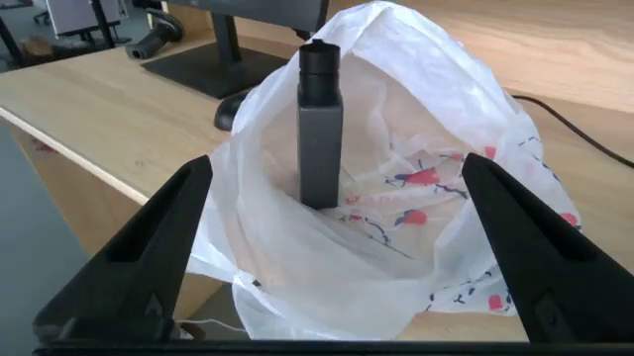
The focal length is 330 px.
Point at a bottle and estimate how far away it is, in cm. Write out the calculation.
Position in the image: (320, 138)
Edge pixels: (319, 40), (319, 209)
Apparent size = 209 − 40 = 169 px
True size ≈ 13.5 cm
Depth = focal length × true size / apparent size = 330 × 13.5 / 169 = 26.4 cm
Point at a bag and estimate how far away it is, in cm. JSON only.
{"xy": [446, 129], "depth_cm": 32.5}
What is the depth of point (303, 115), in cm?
22.9
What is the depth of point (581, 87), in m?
0.47
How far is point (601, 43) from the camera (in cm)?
43.4
